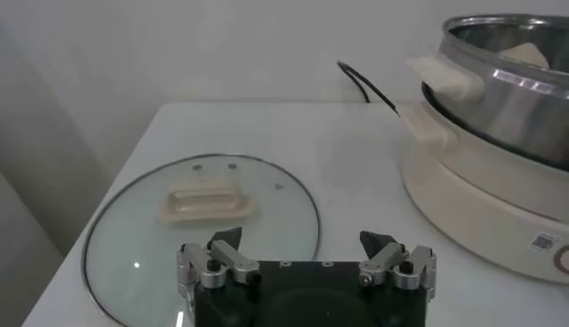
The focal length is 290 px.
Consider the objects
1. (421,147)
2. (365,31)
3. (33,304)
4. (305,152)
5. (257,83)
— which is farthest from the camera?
(33,304)

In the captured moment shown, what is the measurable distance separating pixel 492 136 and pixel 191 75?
53.3 cm

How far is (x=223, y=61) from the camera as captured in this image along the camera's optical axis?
1.935ft

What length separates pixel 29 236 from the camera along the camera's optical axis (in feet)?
2.18

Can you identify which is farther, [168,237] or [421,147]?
[421,147]

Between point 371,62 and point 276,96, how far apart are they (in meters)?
0.21

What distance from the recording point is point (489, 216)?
0.32 meters

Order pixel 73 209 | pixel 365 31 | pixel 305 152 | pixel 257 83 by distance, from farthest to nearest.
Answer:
pixel 73 209 → pixel 257 83 → pixel 365 31 → pixel 305 152

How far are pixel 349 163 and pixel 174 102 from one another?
0.40m

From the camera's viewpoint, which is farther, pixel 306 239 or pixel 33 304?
pixel 33 304

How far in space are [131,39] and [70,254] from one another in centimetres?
41.2

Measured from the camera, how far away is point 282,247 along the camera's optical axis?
1.139 feet

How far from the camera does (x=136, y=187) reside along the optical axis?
416mm

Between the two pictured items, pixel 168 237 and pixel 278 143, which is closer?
pixel 168 237

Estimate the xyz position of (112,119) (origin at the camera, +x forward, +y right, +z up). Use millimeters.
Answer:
(650, -389, 101)

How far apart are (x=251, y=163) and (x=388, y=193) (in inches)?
8.46

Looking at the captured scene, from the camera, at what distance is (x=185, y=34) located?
555 millimetres

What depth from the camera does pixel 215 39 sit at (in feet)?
1.85

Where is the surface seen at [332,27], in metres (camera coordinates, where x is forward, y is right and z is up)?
(0.560, 0.089, 0.265)

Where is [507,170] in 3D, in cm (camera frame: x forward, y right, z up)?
(28.5, 21.7, -0.5)

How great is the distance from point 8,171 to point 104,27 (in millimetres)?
475

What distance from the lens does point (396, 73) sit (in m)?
0.62

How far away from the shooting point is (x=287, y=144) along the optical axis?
1.716 ft
